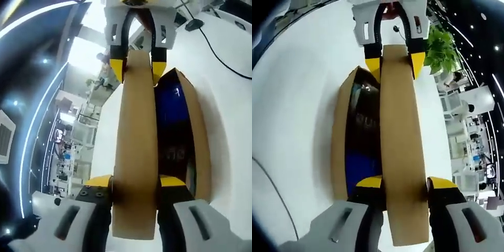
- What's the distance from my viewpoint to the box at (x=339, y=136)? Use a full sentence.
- Along the camera's viewing axis, the box at (x=339, y=136) is 182 millimeters out.
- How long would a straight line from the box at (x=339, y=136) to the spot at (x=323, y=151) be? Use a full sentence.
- From the box at (x=339, y=136) to the spot at (x=323, y=151) it is 70 millimeters.
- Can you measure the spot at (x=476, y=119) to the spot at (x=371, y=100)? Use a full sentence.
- Between the spot at (x=476, y=119) and the spot at (x=371, y=100), the distance is 6356 millimeters.
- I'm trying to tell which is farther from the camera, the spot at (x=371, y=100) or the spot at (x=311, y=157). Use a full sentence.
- Out of the spot at (x=371, y=100) and the spot at (x=311, y=157), the one further from the camera is the spot at (x=371, y=100).
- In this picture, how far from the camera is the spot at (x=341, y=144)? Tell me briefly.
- The spot at (x=341, y=144) sits 169 millimeters from the camera.
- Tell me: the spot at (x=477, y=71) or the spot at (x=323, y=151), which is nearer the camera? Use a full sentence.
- Weighing the spot at (x=477, y=71) against the spot at (x=323, y=151) for camera distance, the nearer is the spot at (x=323, y=151).
